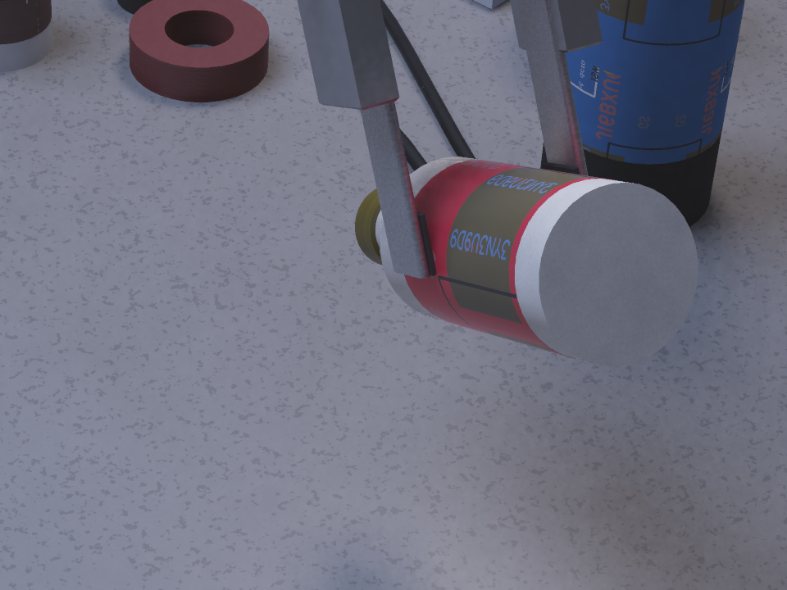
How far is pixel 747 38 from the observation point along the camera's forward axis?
119.3cm

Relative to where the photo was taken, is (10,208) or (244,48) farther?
(244,48)

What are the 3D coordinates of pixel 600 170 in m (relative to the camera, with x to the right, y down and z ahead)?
(0.088, -0.053, 1.043)

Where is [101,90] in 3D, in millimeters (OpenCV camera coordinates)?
(-133, -93, 1125)

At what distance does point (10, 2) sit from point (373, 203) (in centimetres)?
30.2

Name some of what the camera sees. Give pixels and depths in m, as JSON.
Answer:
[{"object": "bottle", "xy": [546, 258], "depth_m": 0.739}]

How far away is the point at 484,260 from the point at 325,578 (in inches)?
6.92

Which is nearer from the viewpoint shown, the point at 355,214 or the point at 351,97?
the point at 351,97

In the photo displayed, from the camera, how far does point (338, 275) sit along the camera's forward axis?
3.379 feet

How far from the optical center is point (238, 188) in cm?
107.3

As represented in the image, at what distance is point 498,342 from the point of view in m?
1.002

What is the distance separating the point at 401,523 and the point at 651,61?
225 mm

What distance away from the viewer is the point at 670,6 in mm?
988

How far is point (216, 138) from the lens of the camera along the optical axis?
3.612 ft

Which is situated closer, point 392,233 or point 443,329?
point 392,233

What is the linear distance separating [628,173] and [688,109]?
39 millimetres

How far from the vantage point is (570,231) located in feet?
2.431

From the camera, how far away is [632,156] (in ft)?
3.393
